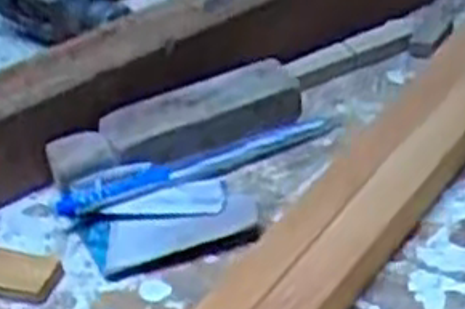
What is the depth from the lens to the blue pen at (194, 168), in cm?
44.4
